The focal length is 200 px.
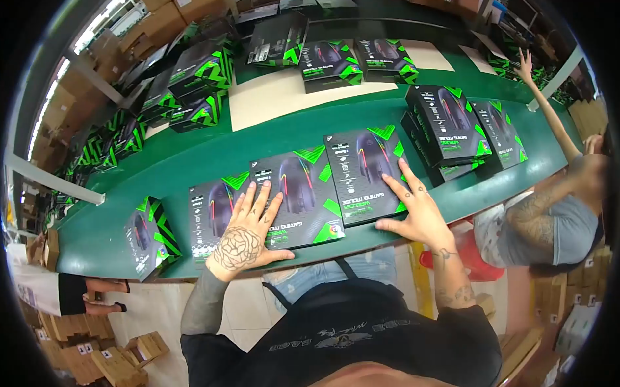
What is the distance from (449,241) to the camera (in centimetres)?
29.3

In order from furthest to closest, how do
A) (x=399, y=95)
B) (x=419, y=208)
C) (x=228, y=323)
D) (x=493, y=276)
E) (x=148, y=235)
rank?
(x=228, y=323) > (x=493, y=276) > (x=399, y=95) > (x=148, y=235) > (x=419, y=208)

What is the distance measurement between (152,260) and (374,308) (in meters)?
0.530

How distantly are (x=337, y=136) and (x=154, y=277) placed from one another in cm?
59.1

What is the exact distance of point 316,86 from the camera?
1.551ft

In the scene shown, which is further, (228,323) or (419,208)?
(228,323)

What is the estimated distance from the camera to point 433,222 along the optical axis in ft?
0.995

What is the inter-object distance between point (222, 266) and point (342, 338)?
0.719ft

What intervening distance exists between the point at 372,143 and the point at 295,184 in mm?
175

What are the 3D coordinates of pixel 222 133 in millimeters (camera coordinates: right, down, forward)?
(-241, -165, 501)

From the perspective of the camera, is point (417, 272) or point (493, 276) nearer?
point (493, 276)

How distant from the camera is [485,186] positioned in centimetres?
38.2

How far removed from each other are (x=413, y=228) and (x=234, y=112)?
0.519m

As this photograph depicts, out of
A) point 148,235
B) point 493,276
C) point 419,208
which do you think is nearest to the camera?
point 419,208

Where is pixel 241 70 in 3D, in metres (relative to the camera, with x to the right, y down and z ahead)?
(-0.231, -0.419, 0.563)

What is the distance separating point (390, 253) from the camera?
1.867 feet

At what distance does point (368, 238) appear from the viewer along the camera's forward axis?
0.395 meters

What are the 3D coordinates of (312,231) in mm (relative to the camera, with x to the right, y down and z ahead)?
(4, 67, 355)

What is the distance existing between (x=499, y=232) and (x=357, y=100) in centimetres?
69.6

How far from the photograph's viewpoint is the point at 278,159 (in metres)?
0.395

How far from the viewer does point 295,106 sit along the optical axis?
1.590ft

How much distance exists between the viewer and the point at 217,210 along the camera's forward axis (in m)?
0.375
